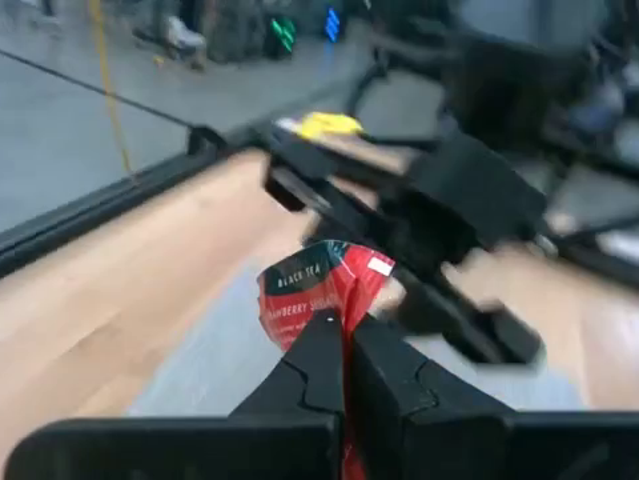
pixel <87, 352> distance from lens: 34 centimeters
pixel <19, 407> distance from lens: 29 centimeters
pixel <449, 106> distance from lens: 25 centimeters
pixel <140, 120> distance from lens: 297 centimeters
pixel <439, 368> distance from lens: 7 centimeters
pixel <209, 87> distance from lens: 377 centimeters
